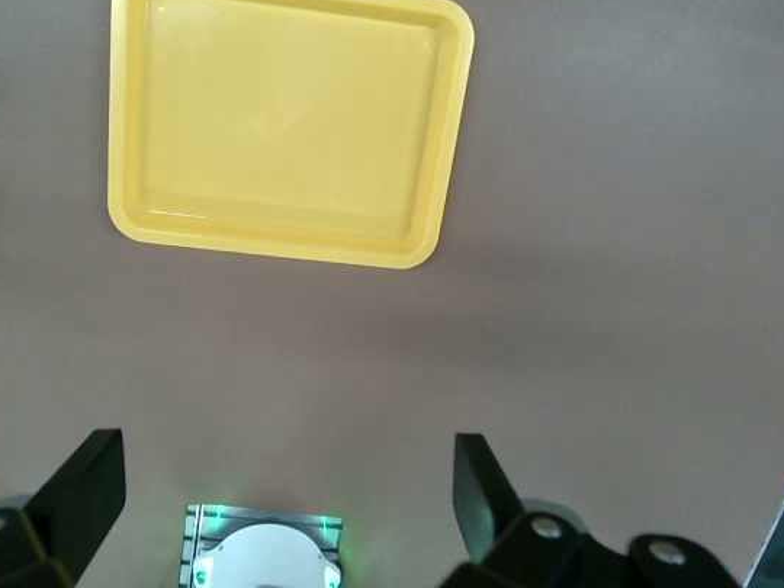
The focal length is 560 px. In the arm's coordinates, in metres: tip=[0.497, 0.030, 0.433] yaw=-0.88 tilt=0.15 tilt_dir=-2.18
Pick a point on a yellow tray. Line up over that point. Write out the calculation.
Yellow tray: pixel (286, 108)
Going straight down, the gripper lands at: (301, 192)
Offset right in the picture ≈ -0.012 m
Offset up in the picture ≈ 0.085 m
Picture right, in the arm's axes = (cos(yaw), sin(yaw)) = (cos(-0.88), sin(-0.88)) = (0.637, -0.771)
Picture up, in the arm's axes = (-sin(yaw), cos(yaw)) = (0.771, 0.637)
Move = offset right × picture right + offset up × picture up = -0.012 × (0.637, -0.771) + 0.085 × (0.771, 0.637) = (0.058, 0.063) m
New position = tip + move = (0.497, 0.030) + (0.058, 0.063) = (0.555, 0.093) m
Distance to move = √(0.058² + 0.063²) = 0.086 m
Lined up before moving (within 0.02 m)? 0.086 ≥ 0.02, so no
